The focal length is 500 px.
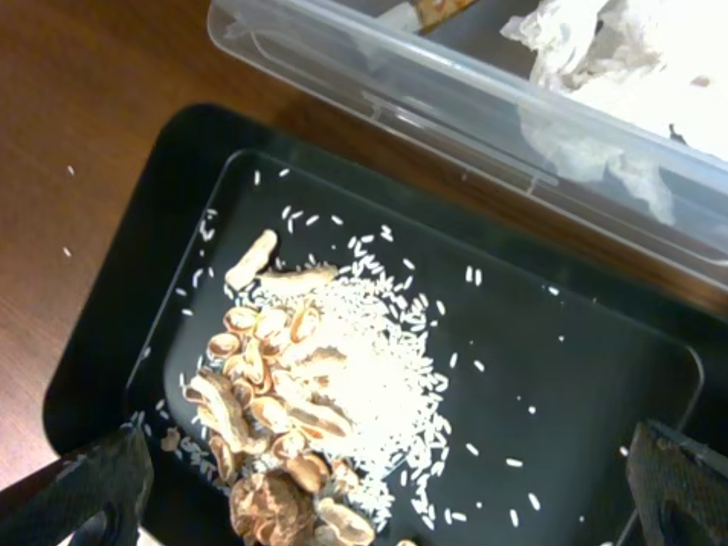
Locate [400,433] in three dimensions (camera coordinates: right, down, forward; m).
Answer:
(0.017, 0.074, 0.225)

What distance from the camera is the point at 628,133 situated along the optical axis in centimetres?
11.4

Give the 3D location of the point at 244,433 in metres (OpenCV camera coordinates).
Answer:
(-0.058, 0.079, 0.246)

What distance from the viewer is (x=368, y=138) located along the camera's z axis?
24.9cm

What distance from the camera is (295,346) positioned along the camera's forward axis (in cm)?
24.6

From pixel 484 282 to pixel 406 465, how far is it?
9.0 centimetres

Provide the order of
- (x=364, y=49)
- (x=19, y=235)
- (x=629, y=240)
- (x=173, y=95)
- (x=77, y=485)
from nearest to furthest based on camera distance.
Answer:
(x=77, y=485) → (x=364, y=49) → (x=629, y=240) → (x=173, y=95) → (x=19, y=235)

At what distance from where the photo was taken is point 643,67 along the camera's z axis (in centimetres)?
17.7

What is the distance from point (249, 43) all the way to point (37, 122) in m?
0.17

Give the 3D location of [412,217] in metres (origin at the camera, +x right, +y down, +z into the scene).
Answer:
(0.023, -0.026, 0.232)

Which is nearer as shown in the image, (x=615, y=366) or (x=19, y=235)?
(x=615, y=366)

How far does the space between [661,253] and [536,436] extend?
0.09 metres

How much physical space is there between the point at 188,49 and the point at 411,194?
0.18 m

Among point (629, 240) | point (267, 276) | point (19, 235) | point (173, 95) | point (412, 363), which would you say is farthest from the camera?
point (19, 235)

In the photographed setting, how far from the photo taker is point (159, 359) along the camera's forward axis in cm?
28.0

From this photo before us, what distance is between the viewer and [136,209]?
0.825 feet

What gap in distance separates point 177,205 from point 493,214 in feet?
0.53

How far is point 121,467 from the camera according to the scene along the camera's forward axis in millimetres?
88

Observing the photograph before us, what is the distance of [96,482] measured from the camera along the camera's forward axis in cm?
8.1

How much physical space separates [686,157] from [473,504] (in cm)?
16.5

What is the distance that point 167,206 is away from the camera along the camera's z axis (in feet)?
0.86

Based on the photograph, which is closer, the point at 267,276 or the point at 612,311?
the point at 612,311
